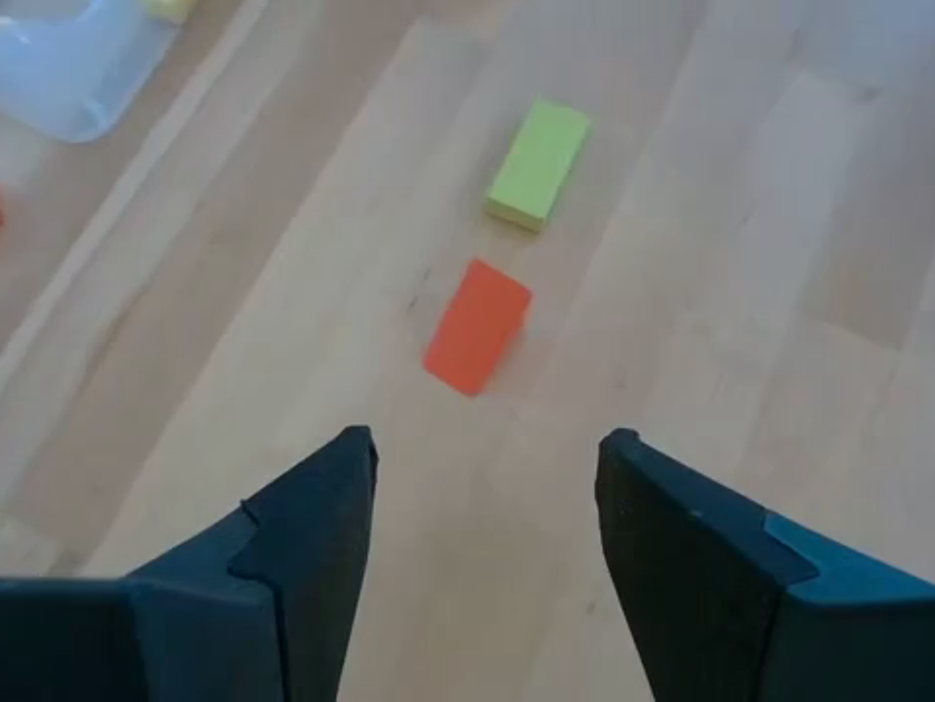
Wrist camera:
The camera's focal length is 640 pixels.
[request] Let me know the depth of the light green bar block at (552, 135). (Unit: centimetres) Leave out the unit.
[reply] 31.4
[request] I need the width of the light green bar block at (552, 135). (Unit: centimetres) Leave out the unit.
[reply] 3.0
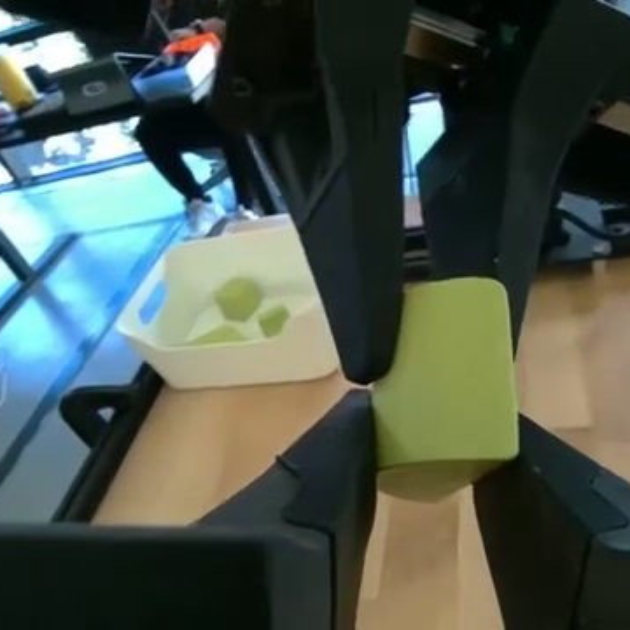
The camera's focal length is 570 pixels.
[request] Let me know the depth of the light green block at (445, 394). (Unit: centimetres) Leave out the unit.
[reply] 9.1
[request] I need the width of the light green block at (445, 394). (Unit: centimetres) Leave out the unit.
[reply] 2.3
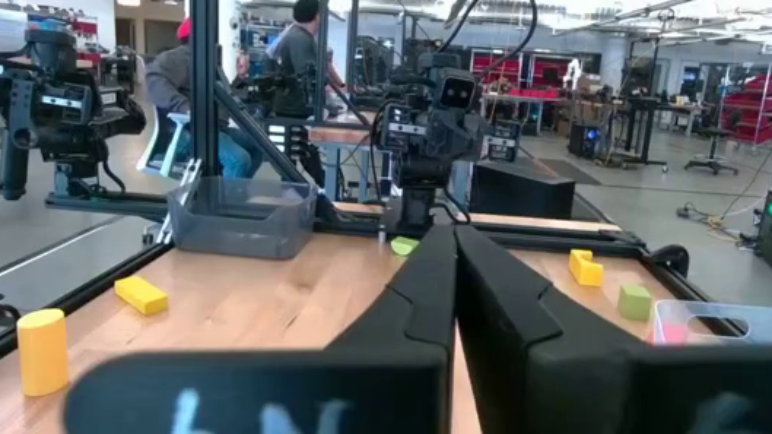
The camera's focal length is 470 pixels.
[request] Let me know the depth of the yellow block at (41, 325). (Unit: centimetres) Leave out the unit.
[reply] 37.2
